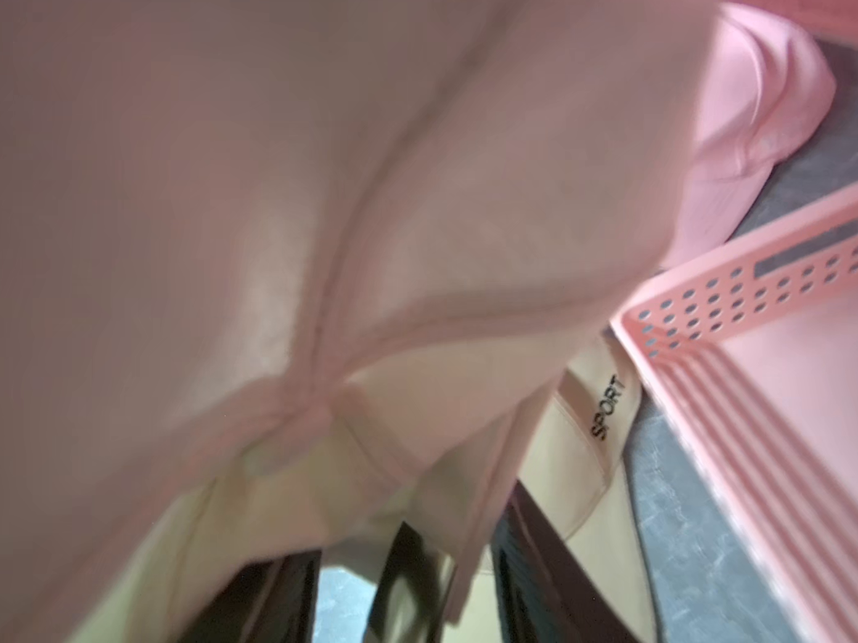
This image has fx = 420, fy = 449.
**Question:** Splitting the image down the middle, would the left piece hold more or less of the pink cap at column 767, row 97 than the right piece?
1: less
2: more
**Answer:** 1

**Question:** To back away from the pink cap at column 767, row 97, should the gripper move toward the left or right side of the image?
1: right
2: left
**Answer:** 2

